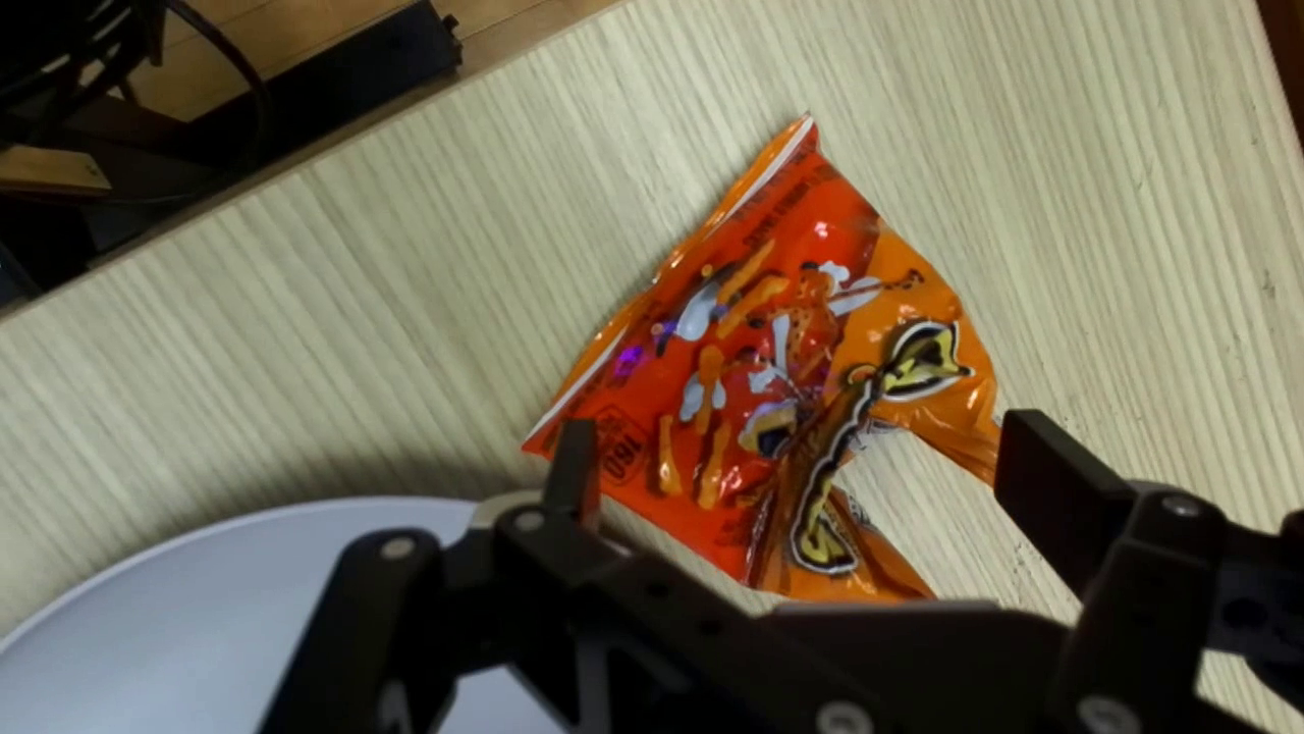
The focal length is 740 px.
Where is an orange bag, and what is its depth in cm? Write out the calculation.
Position in the image: (795, 345)
Opposite edges: (703, 554), (907, 244)
Apparent size = √((907 - 703)² + (554 - 244)²) = 371 px
Actual size ≈ 9.3 cm
Depth = focal length × actual size / apparent size = 740 × 9.3 / 371 = 18.5 cm
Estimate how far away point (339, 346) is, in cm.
20.1
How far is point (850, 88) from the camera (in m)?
0.22
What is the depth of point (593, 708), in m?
0.10
